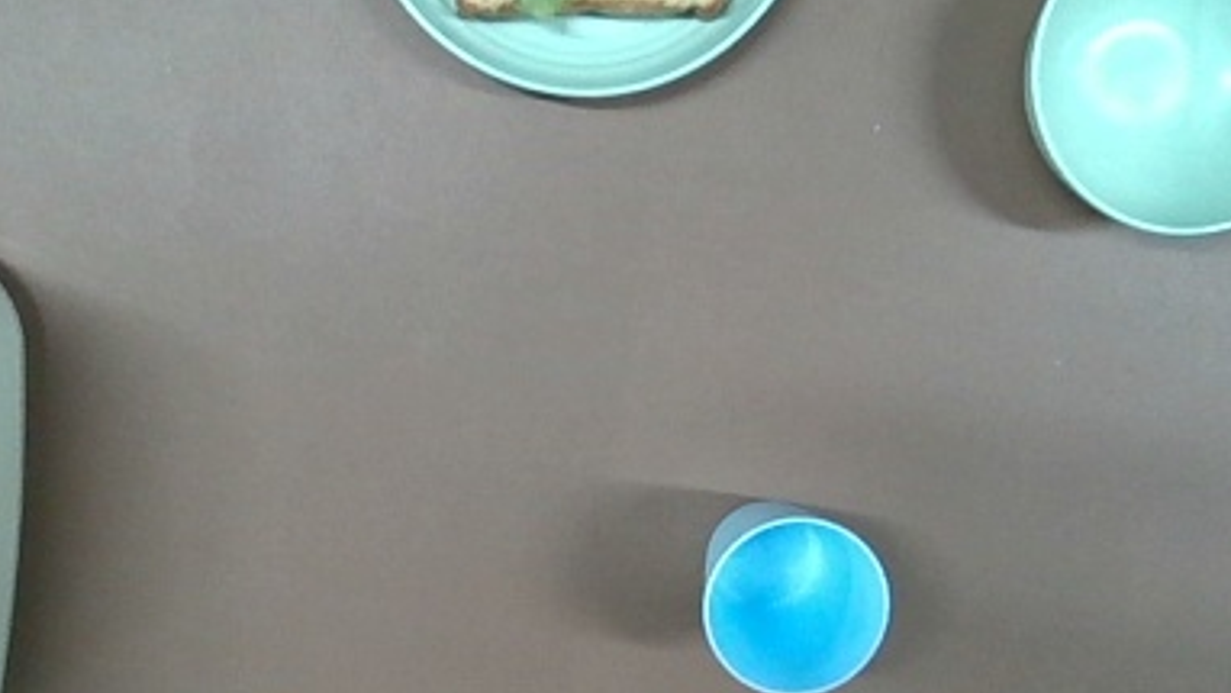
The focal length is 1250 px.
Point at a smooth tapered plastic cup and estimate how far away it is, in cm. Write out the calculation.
Location: (794, 585)
Edge pixels: (704, 601), (887, 601)
Span in pixels = 887 - 704 = 183 px
True span ≈ 8.2 cm
Distance = focal length · true span / span in pixels = 1250 · 8.2 / 183 = 56.0 cm
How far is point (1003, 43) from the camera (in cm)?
55.8
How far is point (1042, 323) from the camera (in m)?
0.579
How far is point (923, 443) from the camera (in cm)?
58.9
